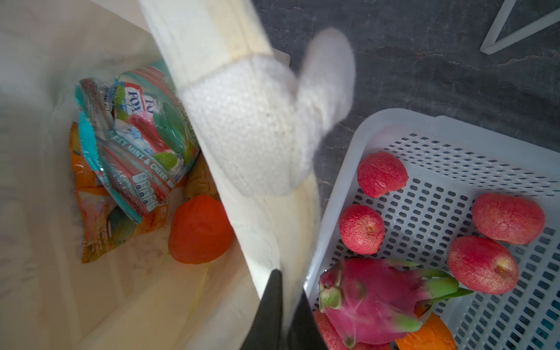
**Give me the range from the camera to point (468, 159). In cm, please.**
19.6

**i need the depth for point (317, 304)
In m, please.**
0.274

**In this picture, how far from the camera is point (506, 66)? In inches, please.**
9.8

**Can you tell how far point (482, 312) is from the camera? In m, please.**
0.248

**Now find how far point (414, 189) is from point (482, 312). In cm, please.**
16.2

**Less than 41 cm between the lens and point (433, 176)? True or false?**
True.

